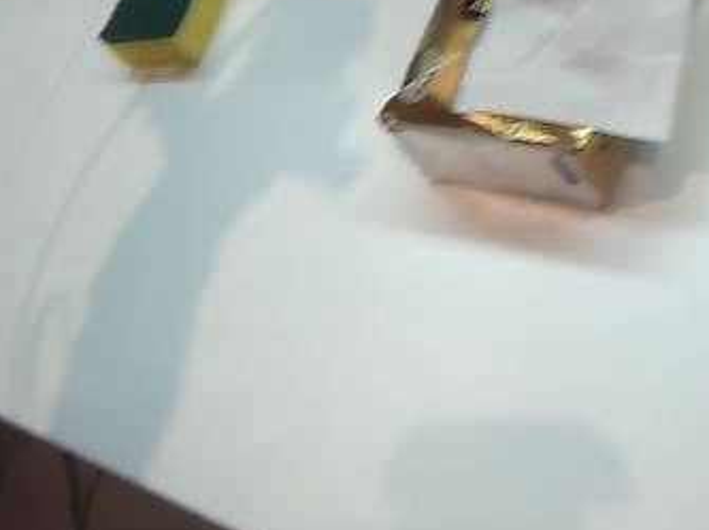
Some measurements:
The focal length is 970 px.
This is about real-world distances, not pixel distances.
The Euclidean distance from the spot at (173, 409) to the spot at (175, 62) measures 23.9 centimetres.
The distance from the camera to the spot at (356, 377) is 44.4 centimetres.
Between the spot at (5, 162) and the spot at (133, 473), the distance is 30.1 centimetres.
The spot at (609, 47) appears at a camera distance of 37.1 centimetres.
With the spot at (665, 526) set to zero depth, the spot at (133, 473) sits at 16.3 centimetres.
Comparing the spot at (175, 62) and the spot at (173, 409), the smaller distance from the camera belongs to the spot at (173, 409).
